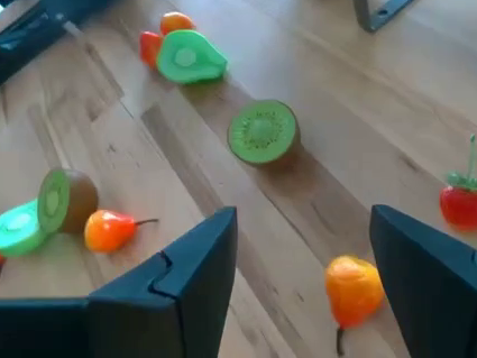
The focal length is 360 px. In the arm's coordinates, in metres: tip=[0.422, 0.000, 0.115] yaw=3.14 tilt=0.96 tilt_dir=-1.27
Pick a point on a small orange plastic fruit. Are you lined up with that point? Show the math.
Small orange plastic fruit: pixel (354, 288)
Going straight down, the gripper lands at: (370, 280)
Error right in the image ≈ -0.009 m
Error up in the image ≈ -0.003 m
Image right, in the arm's axes = (cos(yaw), sin(yaw)) = (cos(3.14), sin(3.14)) = (-1.000, 0.002)
Image up, in the arm's axes = (-sin(yaw), cos(yaw)) = (-0.002, -1.000)
Move = error right × image right + error up × image up = -0.009 × (-1.000, 0.002) + (-0.003) × (-0.002, -1.000) = (0.009, 0.003) m
Target = tip + move = (0.422, 0.000) + (0.009, 0.003) = (0.431, 0.003) m
Distance to move = √(0.009² + 0.003²) = 0.009 m
Lined up (within 0.02 m)? 0.009 < 0.02, so yes
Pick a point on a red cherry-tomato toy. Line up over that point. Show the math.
Red cherry-tomato toy: pixel (466, 203)
Going straight down, the gripper lands at: (370, 280)
Error right in the image ≈ 0.054 m
Error up in the image ≈ 0.038 m
Image right, in the arm's axes = (cos(yaw), sin(yaw)) = (cos(3.14), sin(3.14)) = (-1.000, 0.002)
Image up, in the arm's axes = (-sin(yaw), cos(yaw)) = (-0.002, -1.000)
Move = error right × image right + error up × image up = 0.054 × (-1.000, 0.002) + 0.038 × (-0.002, -1.000) = (-0.054, -0.038) m
Target = tip + move = (0.422, 0.000) + (-0.054, -0.038) = (0.368, -0.038) m
Distance to move = √((-0.054)² + (-0.038)²) = 0.066 m
Lined up already (within 0.02 m)? 0.066 ≥ 0.02, so no
